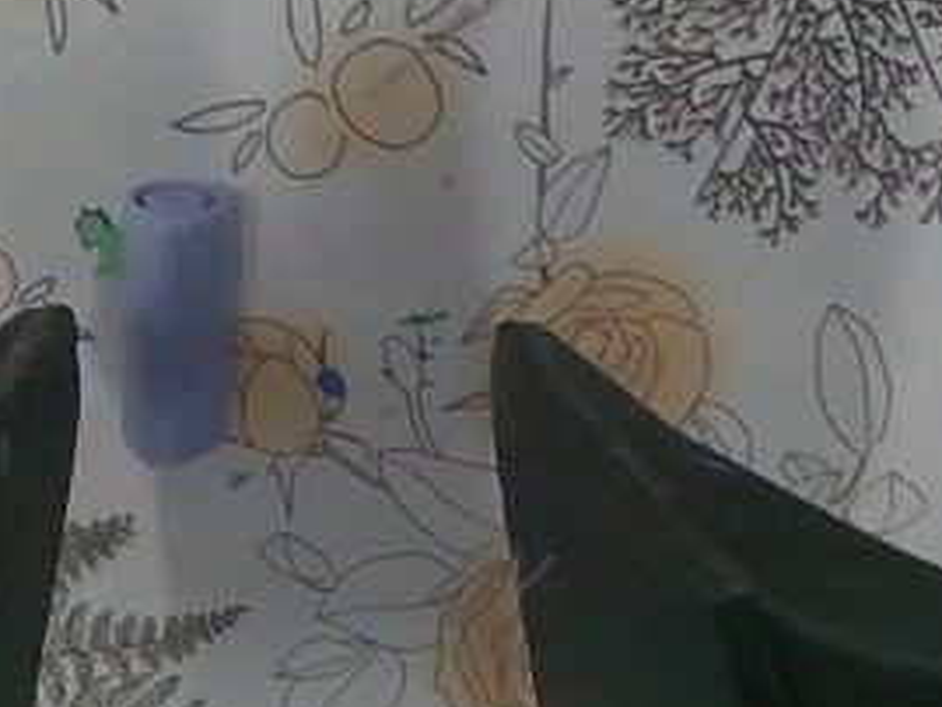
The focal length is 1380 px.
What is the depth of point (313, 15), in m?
0.146
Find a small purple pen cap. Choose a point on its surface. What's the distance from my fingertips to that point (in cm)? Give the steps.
Where the fingertips would meet: at (282, 347), depth ≈ 14.9 cm
Small purple pen cap: at (173, 323), depth ≈ 15.8 cm
Forward = object depth - fingertip depth = 15.8 - 14.9 = 0.9 cm
Right of the fingertips ≈ -1.3 cm
Down from the fingertips ≈ -0.2 cm
Distance = √(forward² + right² + down²) = √(0.9² + (-1.3)² + (-0.2)²) = 1.6 cm
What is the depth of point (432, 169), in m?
0.153
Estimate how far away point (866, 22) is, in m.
0.146
